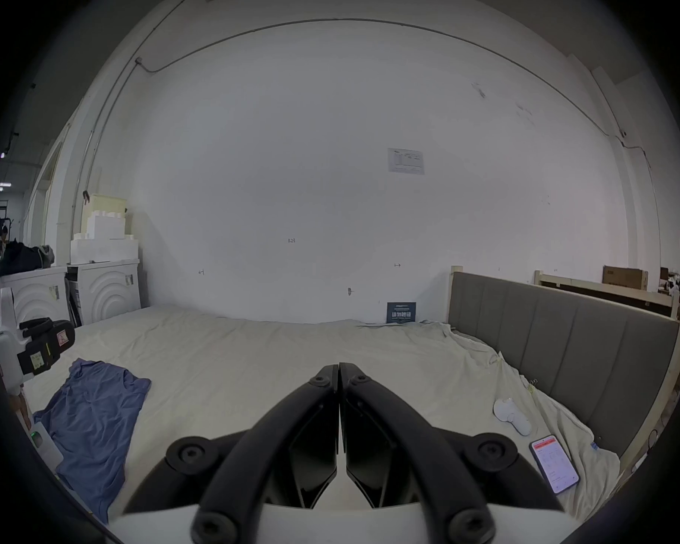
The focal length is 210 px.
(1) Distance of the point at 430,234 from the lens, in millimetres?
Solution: roughly 1164 mm
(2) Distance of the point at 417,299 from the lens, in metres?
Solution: roughly 1.193 m
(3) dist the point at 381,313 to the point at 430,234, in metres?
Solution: roughly 0.552 m
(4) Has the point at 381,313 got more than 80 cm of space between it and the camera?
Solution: yes
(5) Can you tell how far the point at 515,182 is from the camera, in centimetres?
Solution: roughly 109.9 cm
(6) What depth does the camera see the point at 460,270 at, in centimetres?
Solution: roughly 107.5 cm
